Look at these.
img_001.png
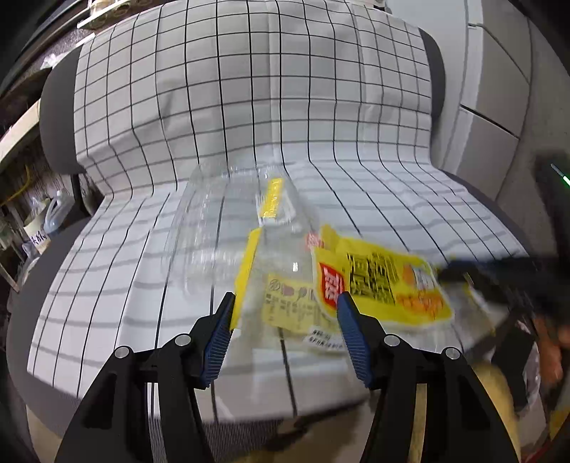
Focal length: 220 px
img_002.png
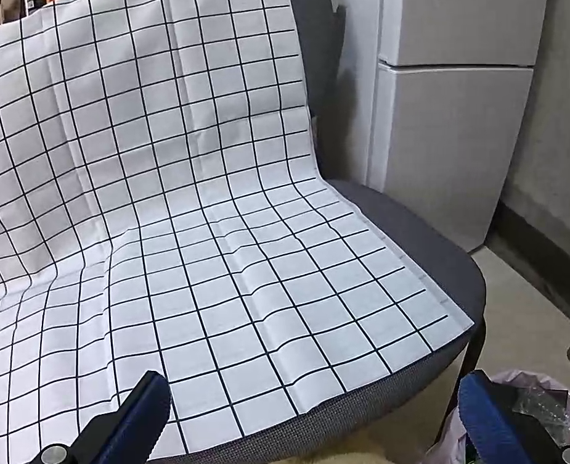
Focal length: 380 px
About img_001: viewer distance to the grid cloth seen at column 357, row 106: 31.8 cm
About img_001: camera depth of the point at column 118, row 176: 28.7 cm
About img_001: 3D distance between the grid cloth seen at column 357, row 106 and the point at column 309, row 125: 9.4 cm
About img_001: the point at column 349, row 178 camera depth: 31.1 cm
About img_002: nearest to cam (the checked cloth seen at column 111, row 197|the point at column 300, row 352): the point at column 300, row 352
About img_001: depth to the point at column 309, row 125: 33.1 cm
